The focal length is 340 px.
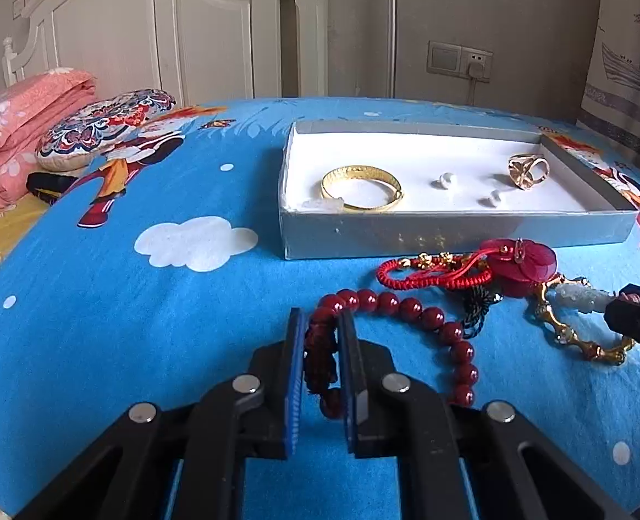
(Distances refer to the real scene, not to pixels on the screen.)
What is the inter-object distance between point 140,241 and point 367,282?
0.527 feet

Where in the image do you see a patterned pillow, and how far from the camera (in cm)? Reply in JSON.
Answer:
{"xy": [108, 125], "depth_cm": 55.4}

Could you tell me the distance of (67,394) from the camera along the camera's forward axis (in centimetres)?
12.3

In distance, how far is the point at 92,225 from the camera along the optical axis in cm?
23.8

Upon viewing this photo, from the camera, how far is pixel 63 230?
233 mm

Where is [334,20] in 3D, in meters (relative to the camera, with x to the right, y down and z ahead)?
(0.038, -0.622, 0.725)

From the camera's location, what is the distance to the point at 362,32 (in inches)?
28.84

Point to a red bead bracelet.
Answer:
(432, 316)

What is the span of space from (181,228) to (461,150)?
0.282 meters

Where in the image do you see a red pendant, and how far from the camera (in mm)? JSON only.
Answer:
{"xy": [523, 261], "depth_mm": 168}

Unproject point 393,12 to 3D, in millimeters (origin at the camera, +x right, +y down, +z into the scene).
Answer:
(171, -567, 617)

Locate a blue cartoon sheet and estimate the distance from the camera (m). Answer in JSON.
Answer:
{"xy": [130, 314], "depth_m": 0.167}

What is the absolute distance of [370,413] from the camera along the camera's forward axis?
2.80 inches

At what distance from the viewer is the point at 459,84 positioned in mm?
759

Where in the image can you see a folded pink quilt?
(10, 132)

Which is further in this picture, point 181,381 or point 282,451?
point 181,381

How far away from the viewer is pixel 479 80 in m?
0.737

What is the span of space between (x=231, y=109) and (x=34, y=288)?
14.60 inches

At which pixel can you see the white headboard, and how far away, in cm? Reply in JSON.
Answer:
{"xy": [169, 17], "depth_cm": 73.4}

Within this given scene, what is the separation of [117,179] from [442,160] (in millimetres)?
332

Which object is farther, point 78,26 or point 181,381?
point 78,26

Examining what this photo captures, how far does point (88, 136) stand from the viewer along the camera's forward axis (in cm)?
54.3

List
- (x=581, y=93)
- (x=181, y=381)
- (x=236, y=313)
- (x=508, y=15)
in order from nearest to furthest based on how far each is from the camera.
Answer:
(x=181, y=381) < (x=236, y=313) < (x=508, y=15) < (x=581, y=93)
